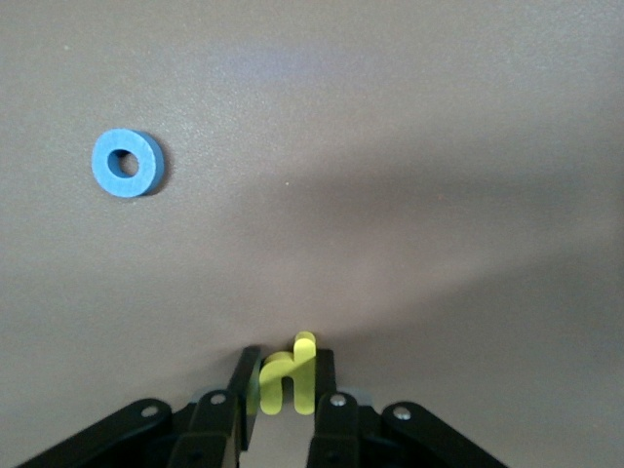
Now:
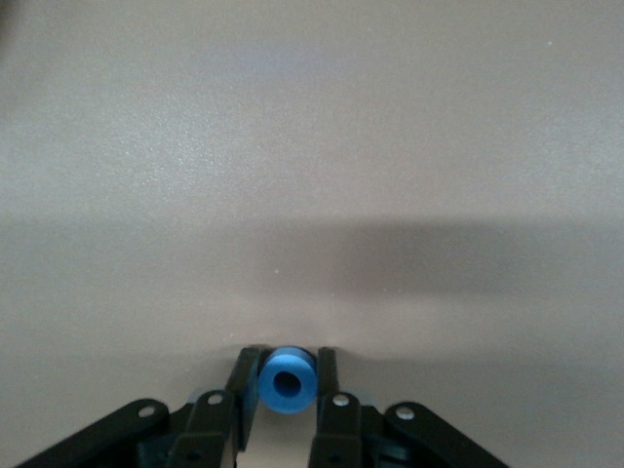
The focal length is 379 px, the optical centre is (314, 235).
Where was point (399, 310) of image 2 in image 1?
[211, 48]
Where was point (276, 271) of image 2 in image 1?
[70, 52]
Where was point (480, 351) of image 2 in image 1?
[314, 63]
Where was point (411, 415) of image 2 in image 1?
on the gripper
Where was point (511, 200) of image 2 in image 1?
out of view
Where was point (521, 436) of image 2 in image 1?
[393, 146]
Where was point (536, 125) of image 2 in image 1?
out of view
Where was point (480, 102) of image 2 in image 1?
out of view
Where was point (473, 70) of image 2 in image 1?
out of view
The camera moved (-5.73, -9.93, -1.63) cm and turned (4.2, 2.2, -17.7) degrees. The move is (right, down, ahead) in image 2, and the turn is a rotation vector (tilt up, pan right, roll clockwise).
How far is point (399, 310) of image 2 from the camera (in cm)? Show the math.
Same point in image 1: (211, 48)
Lens distortion: small
Corrected for the turn = (211, 48) rotated by (-4.2, -2.2, 17.7) degrees = (256, 56)
Shift in y = 56 - 310 = -254 px
Pixels from centre = 56 - 235 = -179 px
Depth = (focal length * move down - pixels from centre * move ahead) / shift = (379 * (-9.93) - (-179) * (-1.63)) / (-254) = (-3763.47 - 291.77) / (-254) = -4055.24 / (-254) = 16.0 cm
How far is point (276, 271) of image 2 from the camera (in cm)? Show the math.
Same point in image 1: (70, 52)
Lens distortion: small
Corrected for the turn = (70, 52) rotated by (-4.2, -2.2, 17.7) degrees = (122, 16)
Shift in y = 16 - 271 = -255 px
Pixels from centre = 16 - 235 = -219 px
Depth = (focal length * move down - pixels from centre * move ahead) / shift = (379 * (-9.93) - (-219) * (-1.63)) / (-255) = (-3763.47 - 356.97) / (-255) = -4120.44 / (-255) = 16.2 cm
